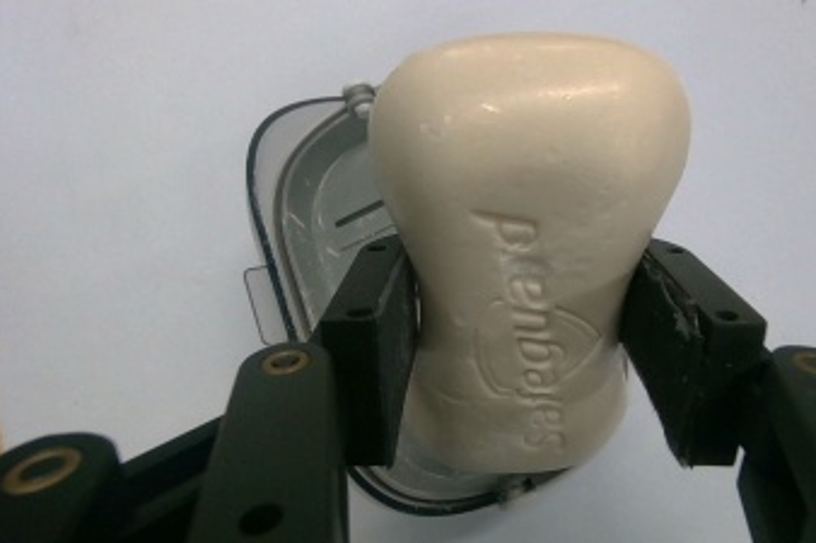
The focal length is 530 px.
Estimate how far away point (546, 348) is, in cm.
9.7
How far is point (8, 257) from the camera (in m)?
0.183
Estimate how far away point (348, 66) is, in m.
0.214
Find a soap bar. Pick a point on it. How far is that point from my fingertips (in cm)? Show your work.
Where the fingertips would meet: at (511, 267), depth: about 10.8 cm
Soap bar: at (532, 124), depth: about 7.9 cm
Ahead = object depth - fingertip depth = 7.9 - 10.8 = -2.9 cm
Right of the fingertips: about 0.2 cm
Down from the fingertips: about -2.1 cm
Distance = sqrt(ahead^2 + right^2 + down^2) = sqrt((-2.9)^2 + 0.2^2 + (-2.1)^2) = 3.6 cm
